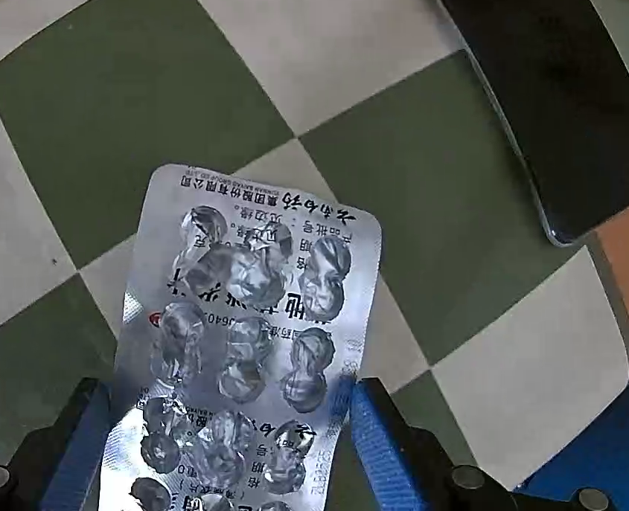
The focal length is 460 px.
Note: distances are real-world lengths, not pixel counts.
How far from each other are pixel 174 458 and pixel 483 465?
104 millimetres

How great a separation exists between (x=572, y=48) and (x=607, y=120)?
0.097 ft

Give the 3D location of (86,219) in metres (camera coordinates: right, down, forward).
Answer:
(-0.067, -0.011, 0.123)

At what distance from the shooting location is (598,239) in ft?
0.480

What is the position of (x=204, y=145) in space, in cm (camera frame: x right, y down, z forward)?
(-3.2, -3.3, 12.8)

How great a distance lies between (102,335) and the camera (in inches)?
4.81

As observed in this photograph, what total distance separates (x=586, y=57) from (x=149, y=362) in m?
0.187

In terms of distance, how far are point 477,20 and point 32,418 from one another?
0.200m

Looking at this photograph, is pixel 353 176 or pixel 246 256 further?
pixel 353 176

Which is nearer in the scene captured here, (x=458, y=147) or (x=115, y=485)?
(x=115, y=485)

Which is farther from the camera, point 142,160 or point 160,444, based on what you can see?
point 142,160

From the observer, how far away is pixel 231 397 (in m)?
0.110

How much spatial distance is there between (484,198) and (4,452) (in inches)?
7.10

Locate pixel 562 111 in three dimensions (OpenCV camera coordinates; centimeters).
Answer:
(9.1, -5.1, 14.1)

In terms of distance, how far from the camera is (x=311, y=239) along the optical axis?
11.7 centimetres

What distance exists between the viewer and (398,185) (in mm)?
136

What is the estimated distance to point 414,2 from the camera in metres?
0.139

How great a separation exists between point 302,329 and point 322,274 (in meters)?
0.015

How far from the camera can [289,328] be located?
11.4cm

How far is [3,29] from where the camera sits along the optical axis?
118mm

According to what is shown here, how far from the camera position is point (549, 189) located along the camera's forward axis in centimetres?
13.9
